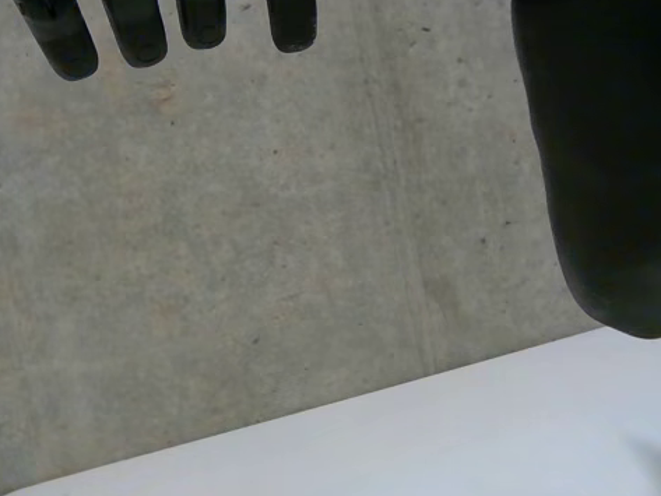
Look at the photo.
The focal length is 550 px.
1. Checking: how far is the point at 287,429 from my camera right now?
About 64.6 cm from the camera.
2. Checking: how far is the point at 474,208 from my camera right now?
About 70.1 cm from the camera.
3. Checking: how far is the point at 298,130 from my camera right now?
About 64.6 cm from the camera.
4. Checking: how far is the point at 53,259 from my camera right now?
About 61.0 cm from the camera.
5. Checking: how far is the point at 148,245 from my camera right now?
About 62.9 cm from the camera.
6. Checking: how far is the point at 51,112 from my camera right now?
About 59.1 cm from the camera.
